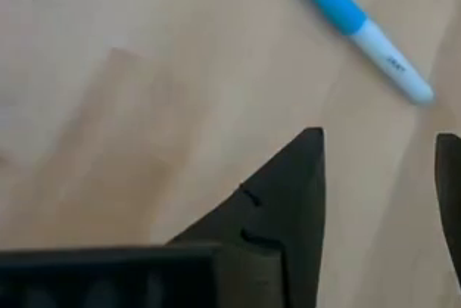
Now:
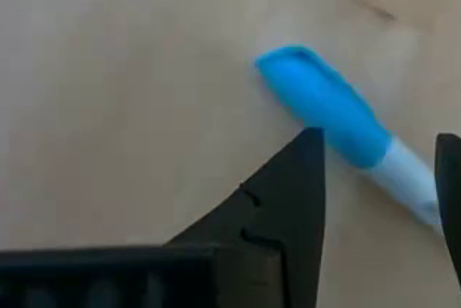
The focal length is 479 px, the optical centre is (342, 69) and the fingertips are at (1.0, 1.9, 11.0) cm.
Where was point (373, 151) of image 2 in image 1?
[357, 23]
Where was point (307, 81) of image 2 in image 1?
out of view
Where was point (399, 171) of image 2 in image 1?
[371, 38]
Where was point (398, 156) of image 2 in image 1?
[370, 30]
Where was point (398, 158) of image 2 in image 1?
[370, 31]
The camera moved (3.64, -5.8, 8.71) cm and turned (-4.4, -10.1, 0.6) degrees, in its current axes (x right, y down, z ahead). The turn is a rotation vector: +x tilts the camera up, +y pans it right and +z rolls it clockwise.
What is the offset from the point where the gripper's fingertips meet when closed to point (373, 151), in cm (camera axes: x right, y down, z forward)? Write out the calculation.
Same point in image 1: (357, 23)
Lens distortion: small
Corrected for the turn = (357, 23) rotated by (4.4, 10.1, -0.6) degrees = (443, -17)
Disparity in y = -17 - 151 = -168 px
Pixels from centre = -17 - 69 = -86 px
Depth = (focal length * move down - pixels from centre * move ahead) / disparity = (479 * (-5.8) - (-86) * 8.71) / (-168) = (-2778.2 - (-749.06)) / (-168) = -2029.14 / (-168) = 12.1 cm
Right of the camera = (x - centre x) * depth / focal length = (373 - 342) * 12.1 / 479 = 0.8 cm
Down from the camera = (y - centre y) * depth / focal length = (151 - 69) * 12.1 / 479 = 2.1 cm
From the fingertips = (right, down, depth) - fingertips = (0.8, 2.1, 12.1) - (1.0, 1.9, 11.0) = (-0.2, 0.2, 1.1) cm
Would the fingertips close on that exact spot? maybe
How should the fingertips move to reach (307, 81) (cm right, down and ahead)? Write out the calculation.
Same point in image 1: out of view, so can't triangulate
Depth ~ 11.7 cm
Right of the camera = (x - centre x) * depth / focal length = (307 - 342) * 11.7 / 479 = -0.9 cm
Down from the camera = (y - centre y) * depth / focal length = (81 - 69) * 11.7 / 479 = 0.3 cm
From the fingertips = (right, down, depth) - fingertips = (-0.9, 0.3, 11.7) - (1.0, 1.9, 11.0) = (-1.9, -1.6, 0.7) cm
Would the fingertips close on that exact spot? maybe
